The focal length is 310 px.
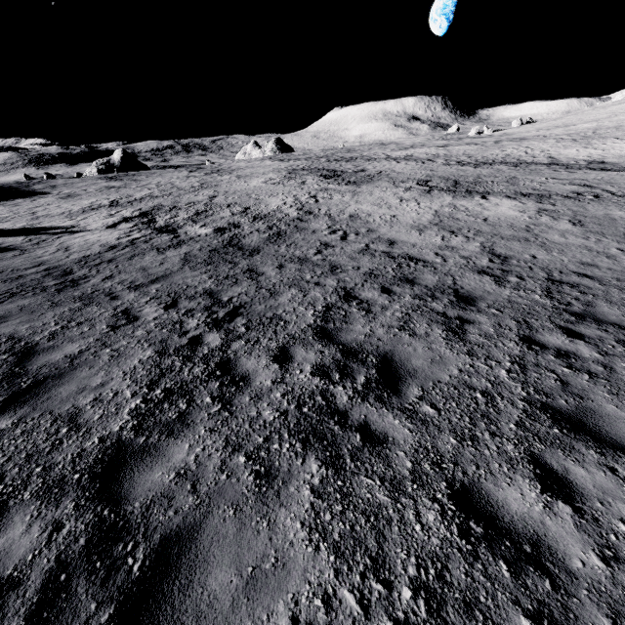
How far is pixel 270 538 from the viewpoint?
9.53 ft

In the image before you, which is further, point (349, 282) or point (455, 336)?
point (349, 282)

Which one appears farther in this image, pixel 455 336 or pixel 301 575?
pixel 455 336

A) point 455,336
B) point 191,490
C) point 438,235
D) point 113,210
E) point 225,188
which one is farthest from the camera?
point 225,188

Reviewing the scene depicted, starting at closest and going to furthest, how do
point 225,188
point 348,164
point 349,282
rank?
point 349,282, point 225,188, point 348,164

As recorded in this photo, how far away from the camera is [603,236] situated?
12.0 metres

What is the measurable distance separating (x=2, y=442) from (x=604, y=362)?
9.11 metres

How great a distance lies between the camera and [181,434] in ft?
13.5

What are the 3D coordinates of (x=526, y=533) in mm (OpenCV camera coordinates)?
(2006, 2070, 2924)

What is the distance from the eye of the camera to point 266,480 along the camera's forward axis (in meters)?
3.46

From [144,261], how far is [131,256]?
1.29 metres

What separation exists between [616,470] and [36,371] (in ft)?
28.0

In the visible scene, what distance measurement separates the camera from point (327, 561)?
2.73 meters

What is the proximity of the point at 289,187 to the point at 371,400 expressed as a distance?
29960 millimetres

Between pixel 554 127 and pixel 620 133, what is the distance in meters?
27.4

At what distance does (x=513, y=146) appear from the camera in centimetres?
4691

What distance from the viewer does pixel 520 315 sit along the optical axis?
7.08 meters

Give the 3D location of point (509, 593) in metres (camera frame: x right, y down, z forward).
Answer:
(1.58, 2.25, 2.51)

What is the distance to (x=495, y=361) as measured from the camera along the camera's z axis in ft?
17.9

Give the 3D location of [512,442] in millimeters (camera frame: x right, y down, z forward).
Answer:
(2480, 1619, 3881)

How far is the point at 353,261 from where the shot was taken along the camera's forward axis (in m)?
11.4

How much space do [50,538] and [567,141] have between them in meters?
61.6

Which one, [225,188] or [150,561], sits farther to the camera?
[225,188]
